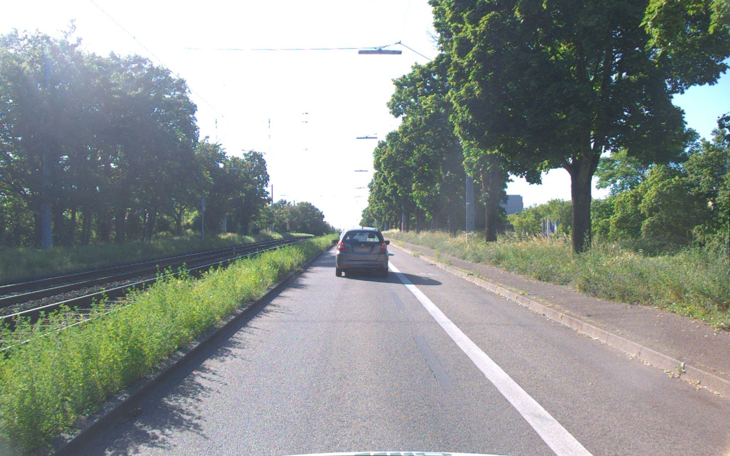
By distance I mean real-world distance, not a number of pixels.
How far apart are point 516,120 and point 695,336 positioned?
391 inches

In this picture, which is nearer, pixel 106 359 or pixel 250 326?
pixel 106 359

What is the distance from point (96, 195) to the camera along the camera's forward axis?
37.3 meters

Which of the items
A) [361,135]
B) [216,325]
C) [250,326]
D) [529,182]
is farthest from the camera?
[361,135]

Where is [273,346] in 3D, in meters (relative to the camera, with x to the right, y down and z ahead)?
(-1.26, 1.51, 7.95)

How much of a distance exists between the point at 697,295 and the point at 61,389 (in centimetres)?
981

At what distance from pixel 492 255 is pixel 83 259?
50.3 feet

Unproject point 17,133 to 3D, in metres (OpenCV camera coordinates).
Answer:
(-19.21, -4.67, 33.37)

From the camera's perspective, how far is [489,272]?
1999 cm

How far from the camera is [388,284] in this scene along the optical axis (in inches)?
651

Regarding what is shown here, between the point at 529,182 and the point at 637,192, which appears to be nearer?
the point at 529,182

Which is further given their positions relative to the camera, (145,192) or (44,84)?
(145,192)

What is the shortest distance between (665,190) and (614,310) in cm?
4906

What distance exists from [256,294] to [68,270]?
11966 millimetres

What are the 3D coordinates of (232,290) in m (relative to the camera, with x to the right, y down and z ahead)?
(-2.54, 1.15, 11.26)

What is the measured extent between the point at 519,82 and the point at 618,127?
12.4 feet

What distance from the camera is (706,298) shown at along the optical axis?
976 cm

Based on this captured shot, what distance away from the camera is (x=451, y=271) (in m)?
22.7

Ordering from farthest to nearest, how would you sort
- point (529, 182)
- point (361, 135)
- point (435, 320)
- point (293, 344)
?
point (361, 135) > point (529, 182) > point (435, 320) > point (293, 344)

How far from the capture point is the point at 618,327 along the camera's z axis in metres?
9.12

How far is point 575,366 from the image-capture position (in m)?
7.11

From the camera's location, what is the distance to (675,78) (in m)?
17.3

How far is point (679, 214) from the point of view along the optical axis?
57895 mm
